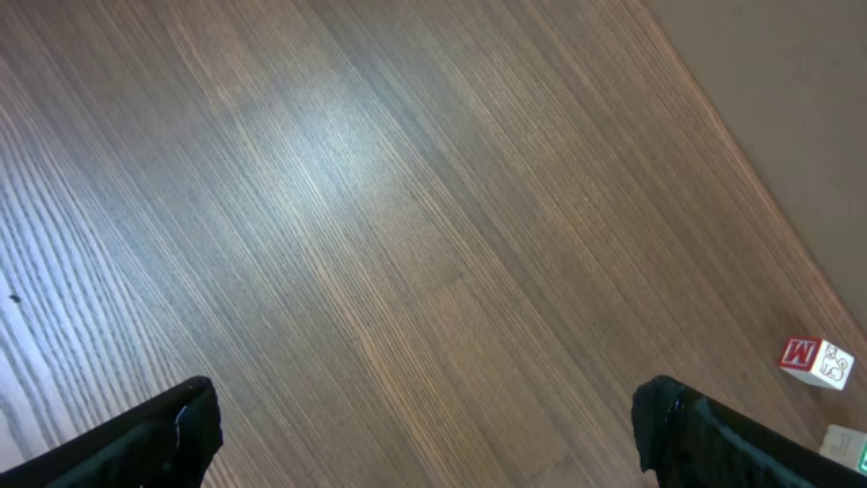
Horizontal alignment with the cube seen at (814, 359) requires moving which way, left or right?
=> right
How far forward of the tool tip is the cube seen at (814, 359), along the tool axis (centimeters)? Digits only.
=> 20.3
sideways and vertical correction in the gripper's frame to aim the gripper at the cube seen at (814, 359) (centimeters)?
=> right 30.6, then down 16.4
